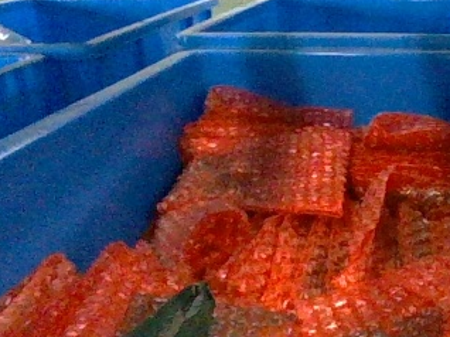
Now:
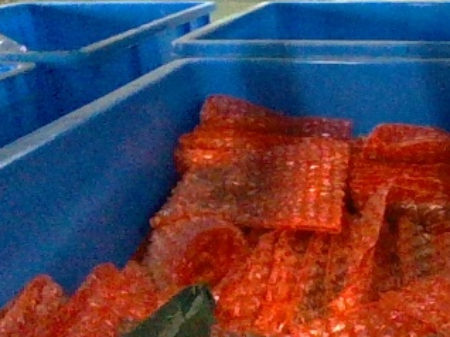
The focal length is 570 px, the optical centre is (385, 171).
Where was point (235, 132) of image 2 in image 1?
[239, 121]
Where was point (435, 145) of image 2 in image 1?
[433, 133]
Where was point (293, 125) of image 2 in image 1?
[295, 115]
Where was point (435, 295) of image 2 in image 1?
[433, 272]
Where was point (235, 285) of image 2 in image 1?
[241, 264]
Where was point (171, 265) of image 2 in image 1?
[179, 246]
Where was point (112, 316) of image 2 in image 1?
[125, 290]
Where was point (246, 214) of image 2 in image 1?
[251, 199]
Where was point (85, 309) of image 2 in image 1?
[99, 283]
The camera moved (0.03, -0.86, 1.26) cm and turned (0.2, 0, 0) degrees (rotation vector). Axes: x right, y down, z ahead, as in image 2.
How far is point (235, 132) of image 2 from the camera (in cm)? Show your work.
Same point in image 1: (239, 121)
Lens distortion: small
Without the rotation = (239, 121) rotated by (-0.2, 0, 0) degrees = (239, 123)
Disparity in y = 123 − 132 = -9 px, too small to triangulate
Estimated depth ≈ 49.9 cm
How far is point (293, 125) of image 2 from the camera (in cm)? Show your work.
Same point in image 1: (295, 115)
Lens distortion: small
Without the rotation = (295, 115) rotated by (-0.2, 0, 0) degrees = (295, 117)
Disparity in y = 117 − 125 = -8 px, too small to triangulate
Estimated depth ≈ 51.0 cm
